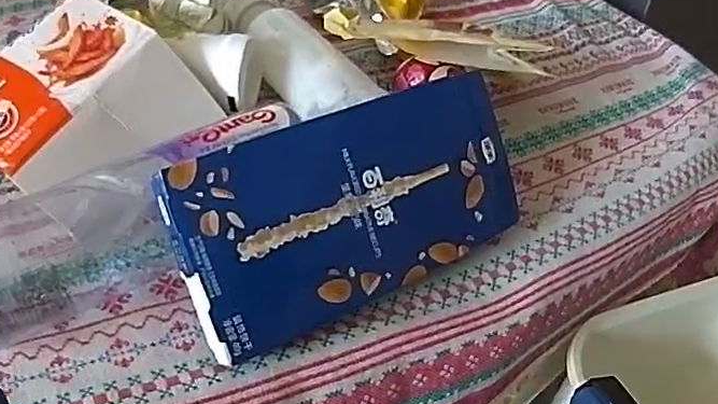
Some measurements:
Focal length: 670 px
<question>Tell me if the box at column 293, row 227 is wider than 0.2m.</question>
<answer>no</answer>
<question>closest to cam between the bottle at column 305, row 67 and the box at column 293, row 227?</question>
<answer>the box</answer>
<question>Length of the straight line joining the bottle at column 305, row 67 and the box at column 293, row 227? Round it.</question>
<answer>about 14cm</answer>
